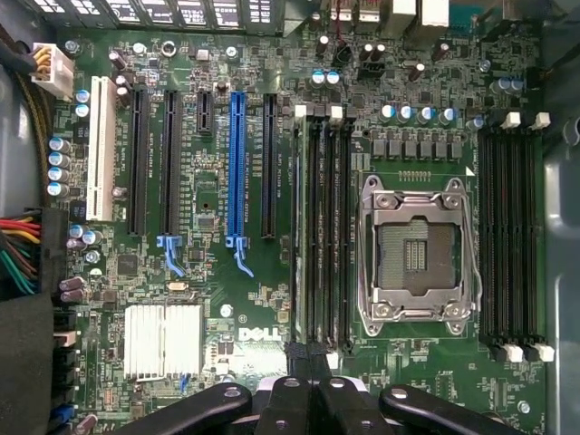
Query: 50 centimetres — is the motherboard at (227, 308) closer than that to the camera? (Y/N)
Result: Y
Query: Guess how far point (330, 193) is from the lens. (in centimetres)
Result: 23.1 centimetres
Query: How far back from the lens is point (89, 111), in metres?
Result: 0.218 metres
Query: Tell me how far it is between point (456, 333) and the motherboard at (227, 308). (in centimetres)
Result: 15.1 centimetres
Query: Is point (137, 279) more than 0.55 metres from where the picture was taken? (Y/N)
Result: N
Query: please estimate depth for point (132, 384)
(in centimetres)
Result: 22.0 centimetres
